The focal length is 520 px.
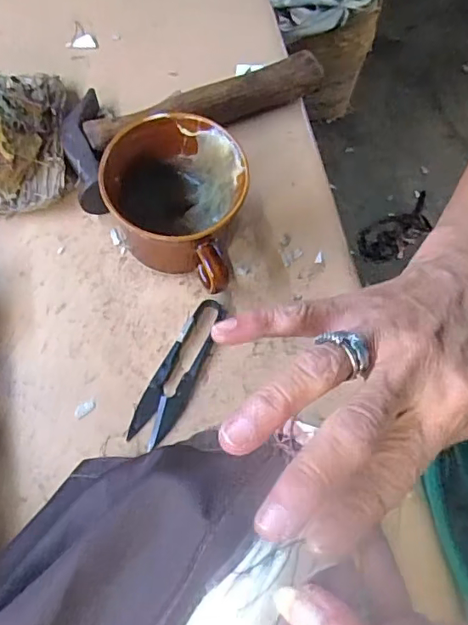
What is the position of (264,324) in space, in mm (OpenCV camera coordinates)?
(12, 4, 207)

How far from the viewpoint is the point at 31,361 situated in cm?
32.3

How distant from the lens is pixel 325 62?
3.612ft

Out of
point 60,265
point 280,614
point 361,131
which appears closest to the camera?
point 280,614

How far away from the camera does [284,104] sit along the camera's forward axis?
1.307 feet

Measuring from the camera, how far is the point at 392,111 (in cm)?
140.2

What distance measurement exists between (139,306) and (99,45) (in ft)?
0.774

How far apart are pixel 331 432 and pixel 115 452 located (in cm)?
17.5

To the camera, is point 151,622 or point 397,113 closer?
point 151,622

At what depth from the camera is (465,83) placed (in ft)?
4.823

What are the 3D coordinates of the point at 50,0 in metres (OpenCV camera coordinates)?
(-0.156, -0.264, 0.426)

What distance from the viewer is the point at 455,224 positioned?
0.243m

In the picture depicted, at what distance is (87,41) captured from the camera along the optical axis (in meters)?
0.415

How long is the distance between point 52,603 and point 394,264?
1140 millimetres

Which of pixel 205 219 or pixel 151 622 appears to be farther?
pixel 205 219

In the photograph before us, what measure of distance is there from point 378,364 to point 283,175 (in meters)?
0.226

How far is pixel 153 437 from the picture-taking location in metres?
0.313

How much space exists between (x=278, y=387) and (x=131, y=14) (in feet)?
1.317

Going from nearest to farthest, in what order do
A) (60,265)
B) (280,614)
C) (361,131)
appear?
(280,614) → (60,265) → (361,131)

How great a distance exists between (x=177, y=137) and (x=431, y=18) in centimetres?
154.1

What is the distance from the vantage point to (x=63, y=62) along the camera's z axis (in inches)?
16.16

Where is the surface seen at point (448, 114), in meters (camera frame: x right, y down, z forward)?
(0.578, -0.542, 1.433)

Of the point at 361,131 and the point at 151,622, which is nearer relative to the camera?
the point at 151,622
